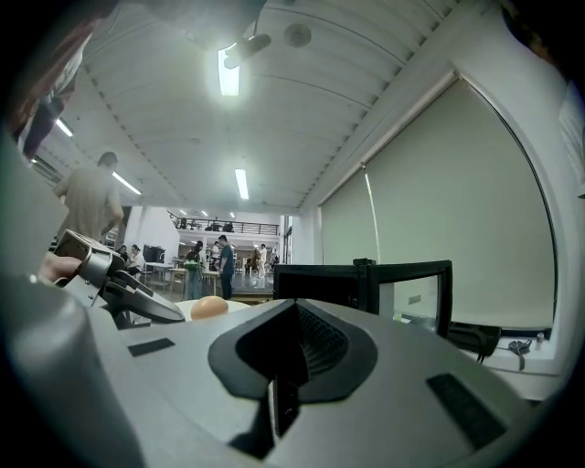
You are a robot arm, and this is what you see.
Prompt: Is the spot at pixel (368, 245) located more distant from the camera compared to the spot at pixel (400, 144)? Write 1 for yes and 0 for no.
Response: 1

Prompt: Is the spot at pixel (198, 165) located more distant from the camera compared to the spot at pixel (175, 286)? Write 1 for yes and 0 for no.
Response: 0

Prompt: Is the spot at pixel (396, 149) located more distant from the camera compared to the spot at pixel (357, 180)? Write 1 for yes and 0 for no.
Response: 0

